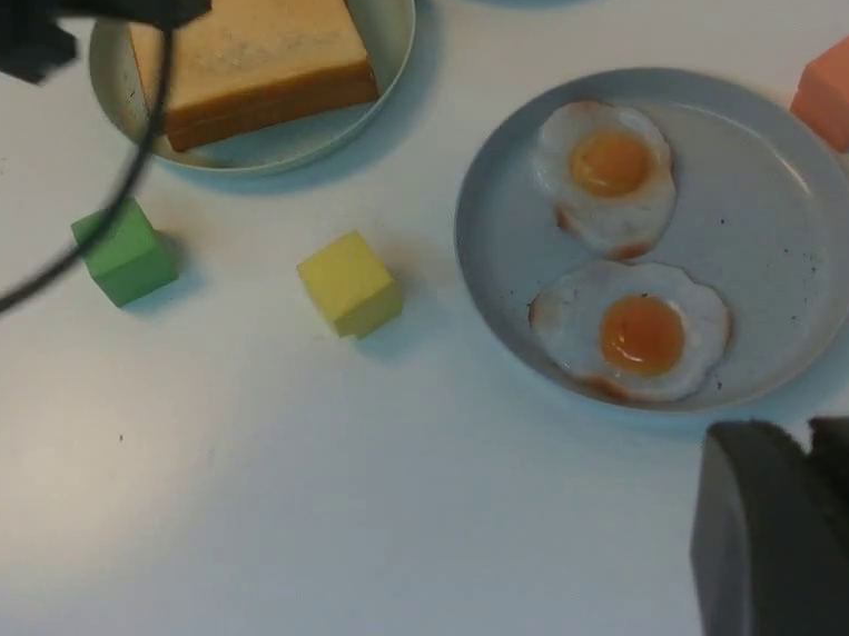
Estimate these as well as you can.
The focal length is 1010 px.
<question>Work out how far the grey-blue plate near (763,228) is from the camera's viewpoint. Report lengths in millimeters.</question>
<answer>~487 millimetres</answer>
<question>How wide should I open the fingers to get around the fried egg near (630,326)? Report lengths in millimeters.</question>
<answer>~90 millimetres</answer>
<question>What depth would a depth sensor at the camera report for the mint-green plate near (269,150)? Report lengths in millimeters.</question>
<answer>~551 millimetres</answer>
<question>how far between the grey-blue plate near (763,228) and the mint-green plate near (269,150)
Report lengths in millimeters.</question>
<answer>~257 millimetres</answer>
